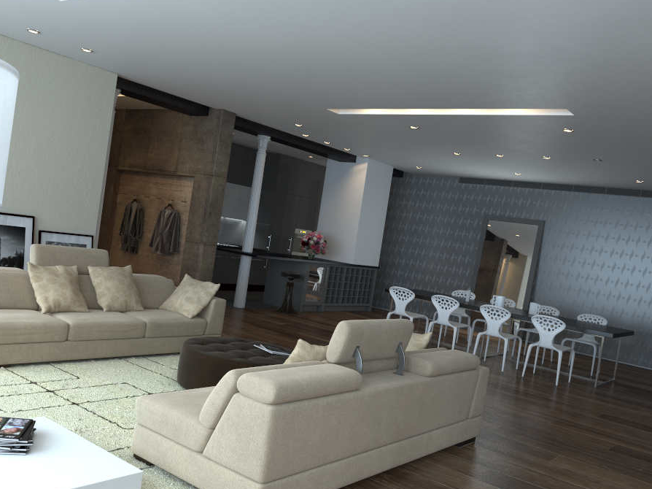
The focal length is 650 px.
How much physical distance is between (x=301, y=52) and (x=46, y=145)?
3.40m

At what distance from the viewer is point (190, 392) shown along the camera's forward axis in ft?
12.5

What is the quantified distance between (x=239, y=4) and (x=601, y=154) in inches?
224

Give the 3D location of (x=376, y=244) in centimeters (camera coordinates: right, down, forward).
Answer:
(102, -1, 1308)

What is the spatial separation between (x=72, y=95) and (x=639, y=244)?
30.4 ft

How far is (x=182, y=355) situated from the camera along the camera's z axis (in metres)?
5.26

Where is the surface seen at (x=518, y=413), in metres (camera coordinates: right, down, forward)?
(1.86, 1.63, 6.23)

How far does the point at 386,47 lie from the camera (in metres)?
5.29

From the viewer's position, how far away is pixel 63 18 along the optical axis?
5.83 metres

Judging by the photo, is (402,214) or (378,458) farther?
(402,214)

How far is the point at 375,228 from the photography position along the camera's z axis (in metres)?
13.0

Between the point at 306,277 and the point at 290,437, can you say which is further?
the point at 306,277

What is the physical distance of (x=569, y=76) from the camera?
17.5 feet

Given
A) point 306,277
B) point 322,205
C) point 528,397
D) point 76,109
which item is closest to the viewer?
point 528,397

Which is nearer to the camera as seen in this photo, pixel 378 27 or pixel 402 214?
pixel 378 27

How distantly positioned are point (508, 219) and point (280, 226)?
4785 mm

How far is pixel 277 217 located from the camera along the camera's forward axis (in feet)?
45.9

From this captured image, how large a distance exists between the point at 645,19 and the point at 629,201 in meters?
8.10

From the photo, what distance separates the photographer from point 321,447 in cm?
336

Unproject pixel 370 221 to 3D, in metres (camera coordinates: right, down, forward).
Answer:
(0.89, -0.45, 12.81)

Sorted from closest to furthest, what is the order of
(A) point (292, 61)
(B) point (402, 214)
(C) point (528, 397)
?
(A) point (292, 61) → (C) point (528, 397) → (B) point (402, 214)

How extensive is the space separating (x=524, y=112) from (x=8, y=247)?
19.0 feet

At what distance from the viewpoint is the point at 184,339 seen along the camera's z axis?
6.43m
